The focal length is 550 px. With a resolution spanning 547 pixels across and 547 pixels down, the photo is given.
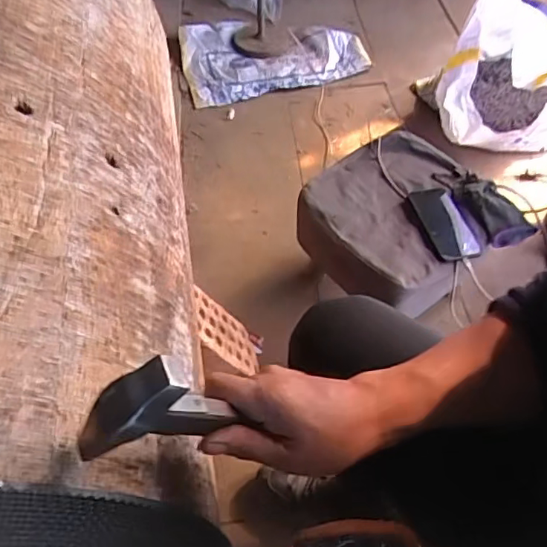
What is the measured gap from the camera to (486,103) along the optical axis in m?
1.432

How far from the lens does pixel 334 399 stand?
1.284 ft

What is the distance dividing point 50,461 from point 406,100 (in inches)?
54.34

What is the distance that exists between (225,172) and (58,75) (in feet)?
2.665

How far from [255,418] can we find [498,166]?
126.0 cm

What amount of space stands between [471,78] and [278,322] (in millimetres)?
777

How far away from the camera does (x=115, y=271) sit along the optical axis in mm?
444

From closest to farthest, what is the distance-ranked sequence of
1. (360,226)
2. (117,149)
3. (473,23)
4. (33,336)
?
(33,336) → (117,149) → (360,226) → (473,23)

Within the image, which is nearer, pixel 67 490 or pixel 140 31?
pixel 67 490

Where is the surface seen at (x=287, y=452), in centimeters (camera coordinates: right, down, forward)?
(0.9, 12.3, 37.6)

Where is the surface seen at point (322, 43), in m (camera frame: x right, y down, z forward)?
(0.146, -0.681, 1.615)

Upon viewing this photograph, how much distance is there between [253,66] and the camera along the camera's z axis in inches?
60.99

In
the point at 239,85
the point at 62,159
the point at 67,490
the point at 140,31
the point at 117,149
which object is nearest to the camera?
the point at 67,490

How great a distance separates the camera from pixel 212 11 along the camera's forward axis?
1.711 m

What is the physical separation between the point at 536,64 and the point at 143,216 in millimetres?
1333

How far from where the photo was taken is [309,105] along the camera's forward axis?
1.482m

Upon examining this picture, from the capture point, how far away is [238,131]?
1.416 m

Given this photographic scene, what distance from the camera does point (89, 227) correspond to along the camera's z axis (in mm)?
444

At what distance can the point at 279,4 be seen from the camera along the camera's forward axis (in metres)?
1.817

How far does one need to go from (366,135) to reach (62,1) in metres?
0.935

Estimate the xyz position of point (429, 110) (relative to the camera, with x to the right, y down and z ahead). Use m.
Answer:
(0.414, -0.434, 1.453)

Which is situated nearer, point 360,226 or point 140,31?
point 140,31

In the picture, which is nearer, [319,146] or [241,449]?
[241,449]
